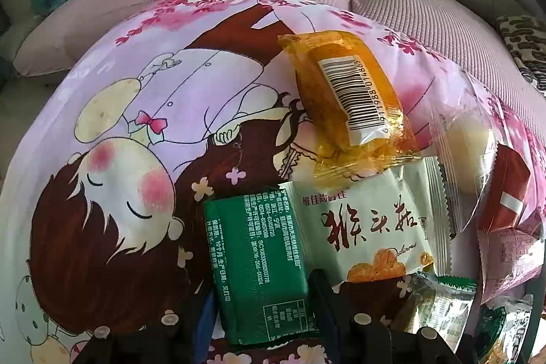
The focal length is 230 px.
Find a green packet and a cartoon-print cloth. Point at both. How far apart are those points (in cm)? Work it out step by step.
Green packet: at (252, 231), depth ≈ 9.9 cm
Cartoon-print cloth: at (183, 108), depth ≈ 13.5 cm
Difference across the image ≈ 9.1 cm
Depth difference = 13.5 - 9.9 = 3.6 cm
Straight-line distance = √(difference across the image² + depth difference²) = √(9.1² + 3.6²) = 9.8 cm
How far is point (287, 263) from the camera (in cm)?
9.6
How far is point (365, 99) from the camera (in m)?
0.10
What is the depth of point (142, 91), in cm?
14.0
